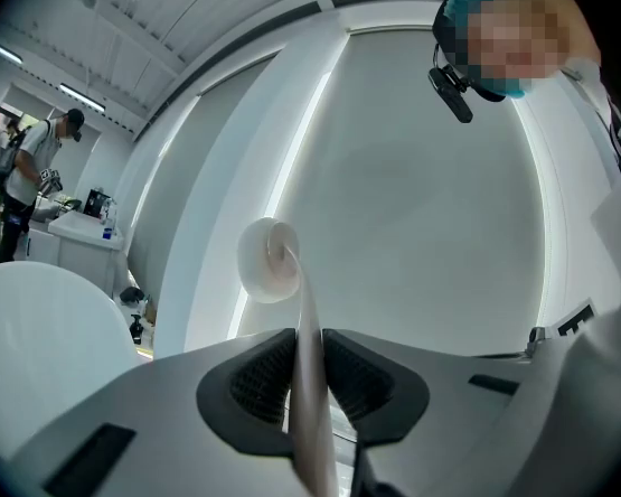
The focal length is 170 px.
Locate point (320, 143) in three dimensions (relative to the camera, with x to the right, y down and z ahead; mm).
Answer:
(34, -351, 513)

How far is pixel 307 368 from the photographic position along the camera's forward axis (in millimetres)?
93

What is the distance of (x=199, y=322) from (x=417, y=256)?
1.864ft

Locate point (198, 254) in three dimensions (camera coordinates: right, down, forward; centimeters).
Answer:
(-27.3, 1.5, 36.9)

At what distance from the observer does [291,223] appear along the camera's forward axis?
0.488 metres

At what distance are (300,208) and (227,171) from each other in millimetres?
224

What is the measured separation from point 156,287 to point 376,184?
138.1cm

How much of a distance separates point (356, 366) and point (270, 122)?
566 mm

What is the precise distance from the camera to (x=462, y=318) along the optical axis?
28.2 cm

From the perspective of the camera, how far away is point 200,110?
1.231 m

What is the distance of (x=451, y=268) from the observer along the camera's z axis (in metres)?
0.313

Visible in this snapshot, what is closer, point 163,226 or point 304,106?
point 304,106

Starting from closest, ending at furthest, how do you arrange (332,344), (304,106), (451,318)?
1. (332,344)
2. (451,318)
3. (304,106)

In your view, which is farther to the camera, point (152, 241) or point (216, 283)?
point (152, 241)

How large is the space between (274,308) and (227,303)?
0.471 feet

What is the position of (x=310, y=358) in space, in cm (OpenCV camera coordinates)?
(0.0, 7.1, 9.7)

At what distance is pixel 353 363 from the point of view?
0.076 meters

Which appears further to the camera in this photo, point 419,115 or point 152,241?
point 152,241

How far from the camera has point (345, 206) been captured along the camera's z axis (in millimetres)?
438

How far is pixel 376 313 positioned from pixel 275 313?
10.50 inches

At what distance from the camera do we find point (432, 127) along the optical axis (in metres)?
0.383

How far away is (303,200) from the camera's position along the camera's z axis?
1.602 feet

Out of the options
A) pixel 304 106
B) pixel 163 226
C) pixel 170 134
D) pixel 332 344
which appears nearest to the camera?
pixel 332 344
